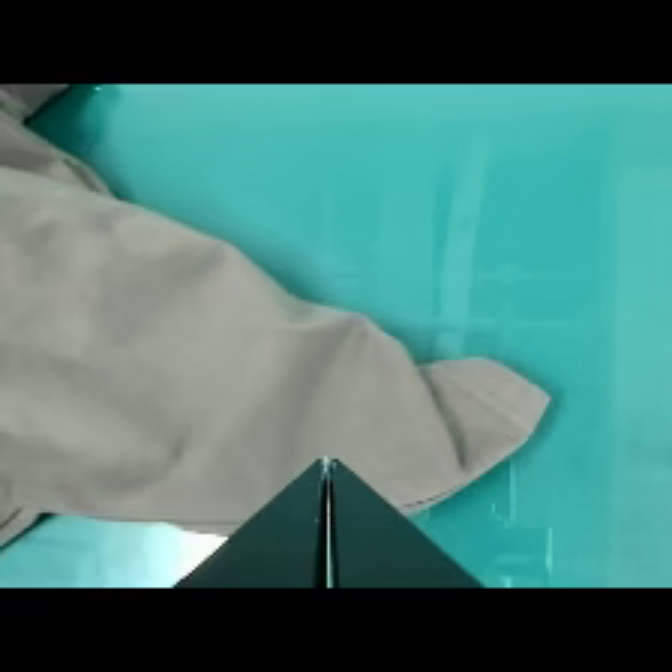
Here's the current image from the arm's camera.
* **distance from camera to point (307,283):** 0.367m
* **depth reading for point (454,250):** 0.350m
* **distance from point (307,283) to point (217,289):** 0.048m
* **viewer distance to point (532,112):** 0.352m
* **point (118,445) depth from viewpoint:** 0.356m
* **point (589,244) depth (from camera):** 0.336m
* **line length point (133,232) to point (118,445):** 0.113m
